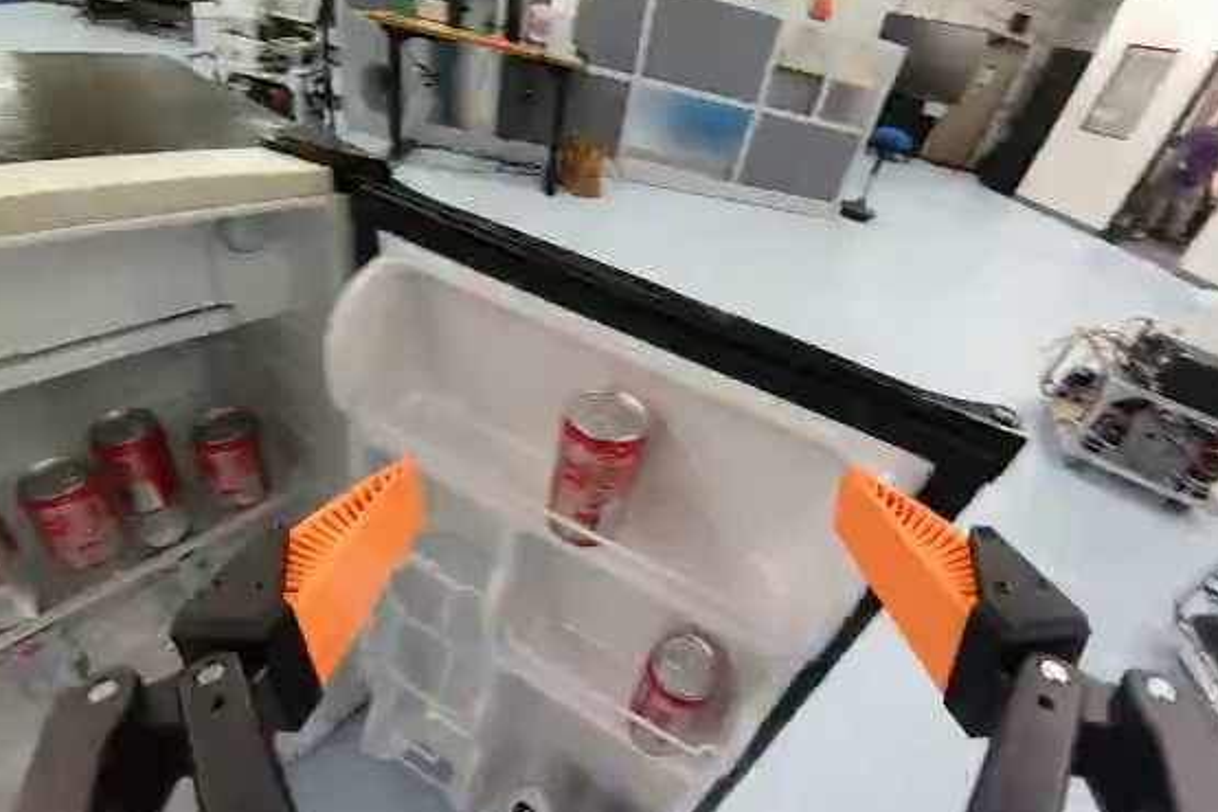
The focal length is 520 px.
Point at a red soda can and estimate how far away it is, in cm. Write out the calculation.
Position in the image: (231, 466)
Endpoints: (220, 410), (240, 507)
Size in the image = sqrt((240 - 220)^2 + (507 - 410)^2) = 99 px
Physical size: about 10.9 cm
Distance = focal length * physical size / size in the image = 520 * 10.9 / 99 = 57.3 cm
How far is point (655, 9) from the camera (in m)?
3.156
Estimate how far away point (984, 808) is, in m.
0.081
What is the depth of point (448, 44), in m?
3.106
